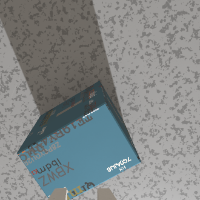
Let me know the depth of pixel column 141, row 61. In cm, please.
24.7
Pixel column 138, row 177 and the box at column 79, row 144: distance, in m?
0.124
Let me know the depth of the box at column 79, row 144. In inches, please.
6.6
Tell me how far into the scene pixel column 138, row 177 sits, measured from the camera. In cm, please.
27.0
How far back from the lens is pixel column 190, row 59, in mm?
249
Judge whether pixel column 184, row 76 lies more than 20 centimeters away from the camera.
yes
